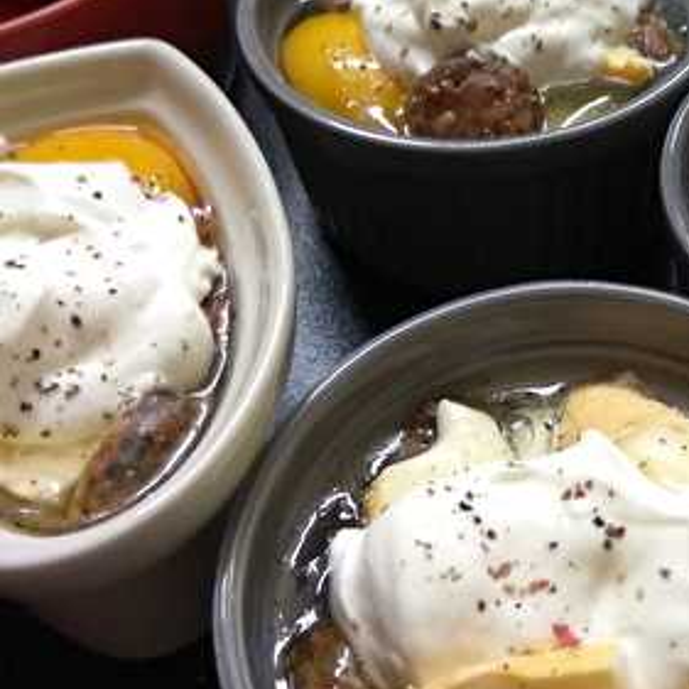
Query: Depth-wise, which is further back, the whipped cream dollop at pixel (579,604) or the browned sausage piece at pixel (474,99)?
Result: browned sausage piece
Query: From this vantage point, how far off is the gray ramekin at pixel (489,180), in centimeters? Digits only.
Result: 36.8
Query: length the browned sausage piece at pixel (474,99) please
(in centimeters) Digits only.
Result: 2.2
